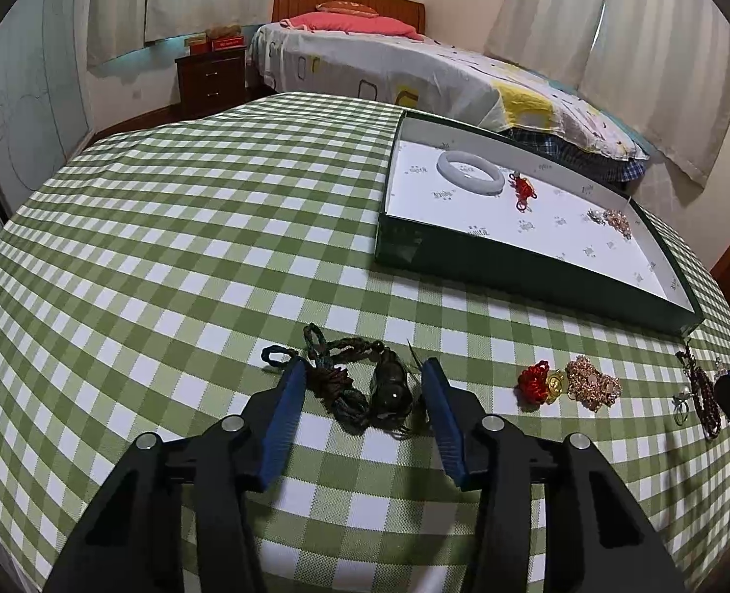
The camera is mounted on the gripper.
Operator: I want the one farther from the camera, the spot at pixel (500, 406) or the spot at pixel (450, 518).
Robot: The spot at pixel (500, 406).
Operator: Is the spot at pixel (136, 272) nearer to the point the photo was taken from than the spot at pixel (427, 118)?
Robot: Yes.
Operator: How far is the spot at pixel (323, 343) from me, looking through this camera? In mm, please.
Robot: About 136 mm.
Operator: Distance of the spot at pixel (450, 518) relative to the spot at pixel (136, 272)? In mm, please.
Robot: About 208 mm.
Operator: From the camera, how far is the spot at pixel (327, 348)? In mm, please.
Robot: About 134 mm.
Operator: The spot at pixel (116, 313) is less than 200 mm from camera, true?
Robot: Yes.
